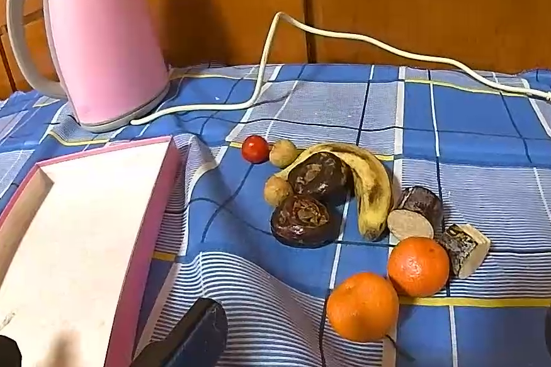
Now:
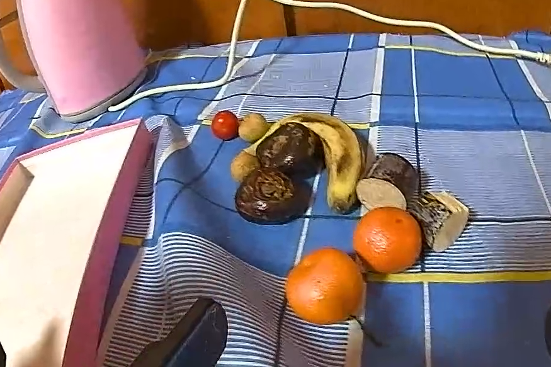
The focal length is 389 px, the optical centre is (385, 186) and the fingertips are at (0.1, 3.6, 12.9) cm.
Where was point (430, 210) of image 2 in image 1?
[458, 241]
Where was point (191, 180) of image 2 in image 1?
[224, 201]
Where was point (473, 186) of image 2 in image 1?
[491, 219]
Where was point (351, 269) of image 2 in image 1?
[387, 293]
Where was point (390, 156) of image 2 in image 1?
[420, 189]
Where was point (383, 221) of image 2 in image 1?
[417, 250]
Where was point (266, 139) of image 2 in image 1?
[297, 166]
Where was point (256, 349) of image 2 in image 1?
[299, 362]
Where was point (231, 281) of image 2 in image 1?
[273, 300]
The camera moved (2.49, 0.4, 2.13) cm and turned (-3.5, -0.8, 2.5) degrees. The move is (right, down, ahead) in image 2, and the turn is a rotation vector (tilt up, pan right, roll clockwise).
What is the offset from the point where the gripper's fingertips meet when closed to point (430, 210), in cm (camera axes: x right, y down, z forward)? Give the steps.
In image 1: (458, 241)
Lens distortion: small
With the camera's turn undone = (458, 241) rotated by (3.5, 0.8, -2.5) degrees = (465, 214)
Disparity in x = 465 - 430 = 35 px
Pixels from centre = 465 - 385 = 80 px
Depth = (focal length × move right - pixels from centre × move ahead) / disparity = (389 × 2.49 - 80 × 2.13) / 35 = (968.61 - 170.4) / 35 = 798.21 / 35 = 22.8 cm
Right of the camera = (x - centre x) × depth / focal length = (430 - 385) × 22.8 / 389 = 2.6 cm
Down from the camera = (y - centre y) × depth / focal length = (210 - 186) × 22.8 / 389 = 1.4 cm
From the fingertips = (right, down, depth) - fingertips = (2.6, 1.4, 22.8) - (0.1, 3.6, 12.9) = (2.5, -2.2, 9.9) cm
Between the fingers? no
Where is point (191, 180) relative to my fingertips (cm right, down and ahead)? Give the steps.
In image 1: (224, 201)
Lens distortion: too large to triangulate
Estimated depth ≈ 26.5 cm
Right of the camera ≈ -14.6 cm
Down from the camera ≈ -0.4 cm
From the fingertips = (right, down, depth) - fingertips = (-14.6, -0.4, 26.5) - (0.1, 3.6, 12.9) = (-14.7, -4.0, 13.6) cm
Between the fingers? no
